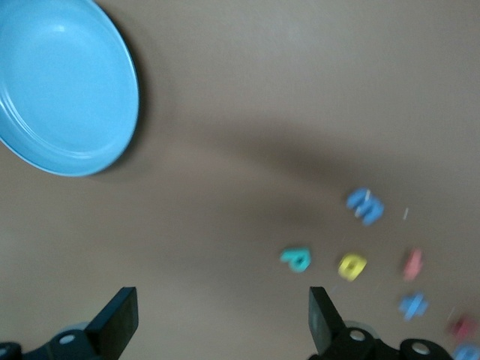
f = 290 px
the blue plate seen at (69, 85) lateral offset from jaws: left by 18.2 cm
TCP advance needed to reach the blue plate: 17.0 cm
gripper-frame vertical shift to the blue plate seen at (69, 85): up by 15.6 cm
